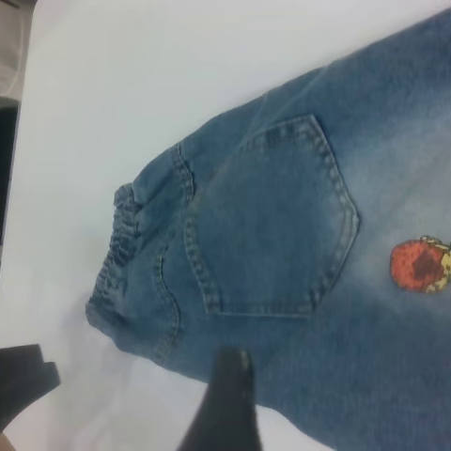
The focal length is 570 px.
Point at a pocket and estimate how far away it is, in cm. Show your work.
Location: (272, 225)
Edge pixels: (241, 147), (300, 315)
Size in pixels = √((300 − 241)² + (315 − 147)²) = 178 px
Actual size ≈ 12.0 cm
Depth = focal length × actual size ÷ size in pixels = 570 × 12.0 ÷ 178 = 38.4 cm
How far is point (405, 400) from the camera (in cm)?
28.8
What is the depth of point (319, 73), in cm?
34.6
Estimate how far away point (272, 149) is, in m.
0.37
